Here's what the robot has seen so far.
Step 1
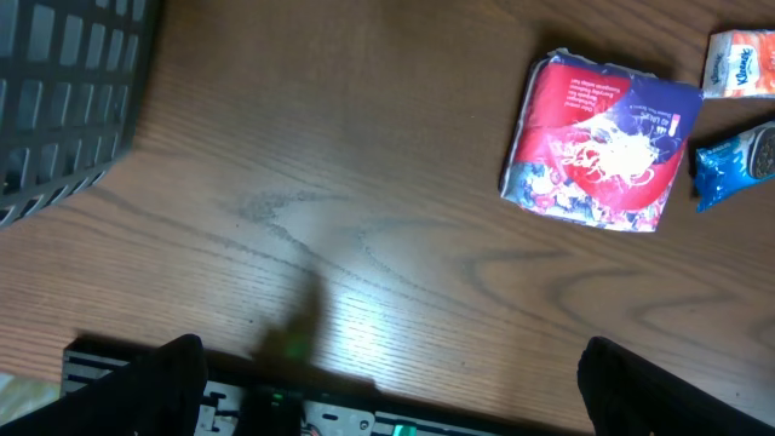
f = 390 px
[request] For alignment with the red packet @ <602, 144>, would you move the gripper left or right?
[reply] Right, as far as I can tell.
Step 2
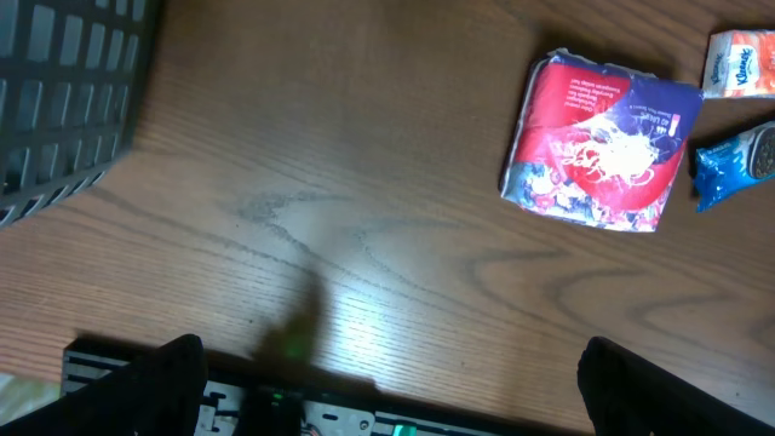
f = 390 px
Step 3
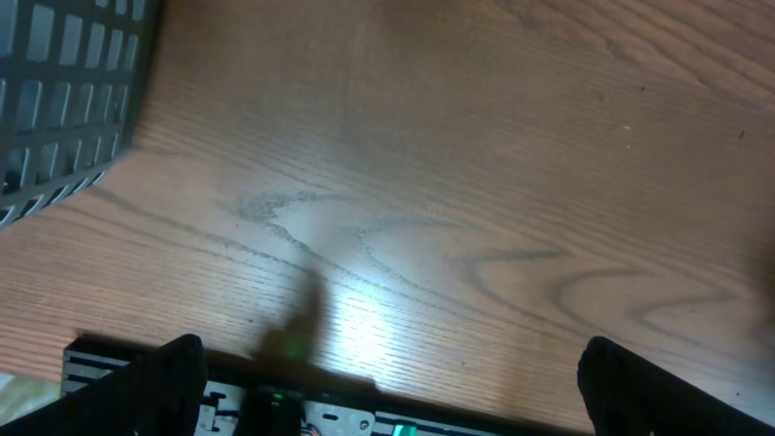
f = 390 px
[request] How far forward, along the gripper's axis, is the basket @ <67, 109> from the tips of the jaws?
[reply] Around 16.2 cm to go.
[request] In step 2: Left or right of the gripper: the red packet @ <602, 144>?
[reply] It's right for the red packet @ <602, 144>.
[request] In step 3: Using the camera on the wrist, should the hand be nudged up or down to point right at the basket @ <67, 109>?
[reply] Move up in the image.
